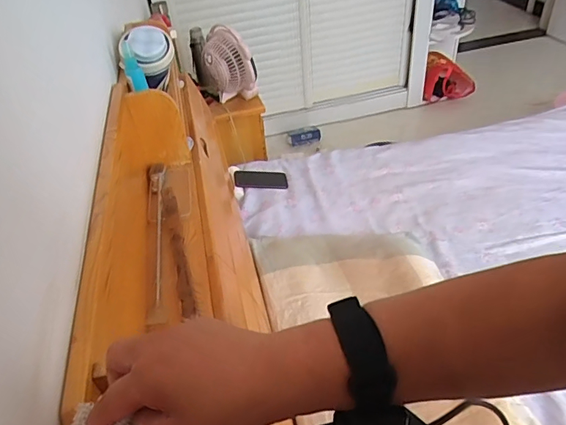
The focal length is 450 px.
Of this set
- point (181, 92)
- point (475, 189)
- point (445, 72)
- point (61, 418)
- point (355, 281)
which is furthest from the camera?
point (445, 72)

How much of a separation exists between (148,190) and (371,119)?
1.860 meters

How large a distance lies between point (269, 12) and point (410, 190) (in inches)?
52.78

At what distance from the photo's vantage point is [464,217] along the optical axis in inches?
47.32

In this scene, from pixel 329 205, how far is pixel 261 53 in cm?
128.2

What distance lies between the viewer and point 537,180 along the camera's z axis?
1.303 meters

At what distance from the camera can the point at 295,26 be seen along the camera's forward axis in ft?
6.950

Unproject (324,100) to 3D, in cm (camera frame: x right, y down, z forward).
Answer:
(21.1, -57.8, 240.0)

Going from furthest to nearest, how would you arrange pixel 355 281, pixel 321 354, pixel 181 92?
pixel 181 92, pixel 355 281, pixel 321 354

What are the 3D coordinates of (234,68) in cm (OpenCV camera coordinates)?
(-16.8, -49.6, 158.2)

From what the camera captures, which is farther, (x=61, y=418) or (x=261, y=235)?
(x=261, y=235)

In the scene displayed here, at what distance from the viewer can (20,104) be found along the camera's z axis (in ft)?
4.763

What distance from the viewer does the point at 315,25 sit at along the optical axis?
2165 mm

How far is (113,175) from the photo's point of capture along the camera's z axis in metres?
0.567

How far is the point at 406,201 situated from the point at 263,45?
130.9 cm

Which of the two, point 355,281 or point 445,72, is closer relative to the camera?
point 355,281

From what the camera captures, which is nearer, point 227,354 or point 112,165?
point 227,354

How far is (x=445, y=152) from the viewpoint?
1.397 meters

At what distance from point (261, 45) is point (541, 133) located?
4.333 ft

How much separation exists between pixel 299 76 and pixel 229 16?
0.472 m

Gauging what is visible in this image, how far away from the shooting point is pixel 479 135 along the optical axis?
4.704 ft

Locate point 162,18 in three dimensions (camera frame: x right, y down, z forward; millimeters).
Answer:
(-432, -690, 1628)

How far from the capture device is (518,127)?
1.466 m
